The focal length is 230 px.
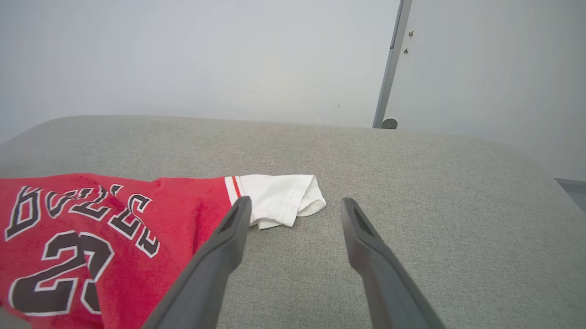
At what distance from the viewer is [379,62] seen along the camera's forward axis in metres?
0.513

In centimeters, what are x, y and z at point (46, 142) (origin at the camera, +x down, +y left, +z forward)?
(-7.7, 48.0, 41.4)

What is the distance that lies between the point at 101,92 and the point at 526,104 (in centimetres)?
123.3

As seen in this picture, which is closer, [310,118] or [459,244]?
[459,244]

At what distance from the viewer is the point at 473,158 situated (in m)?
0.338

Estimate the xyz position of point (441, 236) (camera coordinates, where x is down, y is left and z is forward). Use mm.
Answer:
(57, -155, 234)

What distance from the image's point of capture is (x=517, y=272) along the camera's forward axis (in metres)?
0.205

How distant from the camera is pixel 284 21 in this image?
49.1 cm

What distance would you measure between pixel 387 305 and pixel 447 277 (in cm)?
19.2

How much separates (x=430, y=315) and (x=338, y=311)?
0.151 metres

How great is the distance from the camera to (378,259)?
74 millimetres

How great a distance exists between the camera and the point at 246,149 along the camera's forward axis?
0.356 metres

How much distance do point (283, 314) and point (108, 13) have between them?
0.777 m

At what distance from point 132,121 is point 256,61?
1.035ft

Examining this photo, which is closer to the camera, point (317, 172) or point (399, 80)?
point (317, 172)

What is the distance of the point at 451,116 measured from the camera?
24.71 inches

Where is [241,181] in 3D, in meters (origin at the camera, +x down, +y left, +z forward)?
(-0.001, 0.061, 0.264)

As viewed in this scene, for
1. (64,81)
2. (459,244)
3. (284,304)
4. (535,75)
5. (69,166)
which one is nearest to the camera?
(284,304)

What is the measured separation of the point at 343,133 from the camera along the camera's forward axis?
40.3cm

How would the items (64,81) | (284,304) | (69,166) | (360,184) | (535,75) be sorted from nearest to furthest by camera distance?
(284,304) → (360,184) → (69,166) → (535,75) → (64,81)

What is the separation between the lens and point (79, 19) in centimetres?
54.9

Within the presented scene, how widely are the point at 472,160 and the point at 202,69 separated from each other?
24.98 inches

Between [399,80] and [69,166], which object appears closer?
[69,166]
